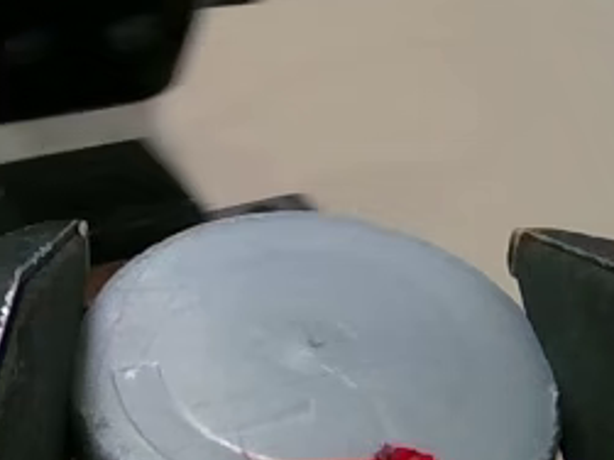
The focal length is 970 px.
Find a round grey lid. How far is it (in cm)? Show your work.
Location: (270, 336)
Endpoints: (81, 420), (556, 420)
Span in pixels = 556 - 81 = 475 px
True span ≈ 4.1 cm
Depth = focal length * true span / span in pixels = 970 * 4.1 / 475 = 8.4 cm
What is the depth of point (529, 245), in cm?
10.1
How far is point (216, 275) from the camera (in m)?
0.099
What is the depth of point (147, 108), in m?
0.186
